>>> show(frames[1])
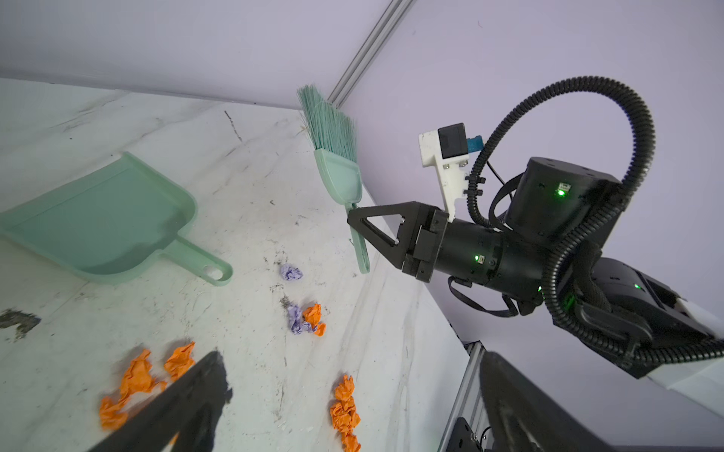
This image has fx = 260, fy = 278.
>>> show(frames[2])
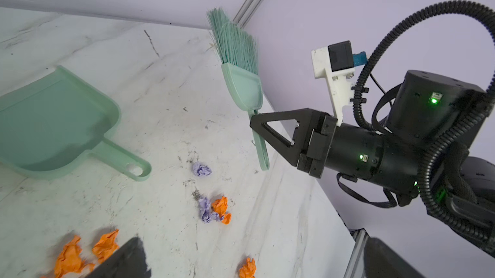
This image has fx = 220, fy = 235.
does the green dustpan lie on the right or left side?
left
